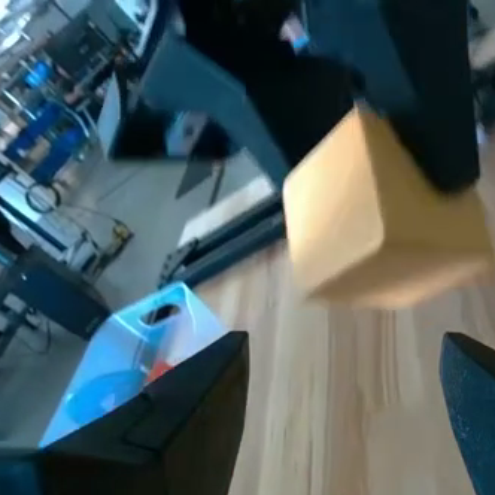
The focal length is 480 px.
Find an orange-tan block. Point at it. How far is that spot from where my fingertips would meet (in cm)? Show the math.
Where the fingertips would meet: pixel (353, 357), depth ≈ 11.0 cm
Orange-tan block: pixel (389, 240), depth ≈ 8.1 cm
Forward = object depth − fingertip depth = 8.1 − 11.0 = -2.9 cm
Right of the fingertips ≈ 0.3 cm
Down from the fingertips ≈ -2.4 cm
Straight-line distance = √(forward² + right² + down²) = √((-2.9)² + 0.3² + (-2.4)²) = 3.8 cm
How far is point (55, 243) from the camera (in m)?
4.315
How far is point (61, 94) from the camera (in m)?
4.649
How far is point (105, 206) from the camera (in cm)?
472.6
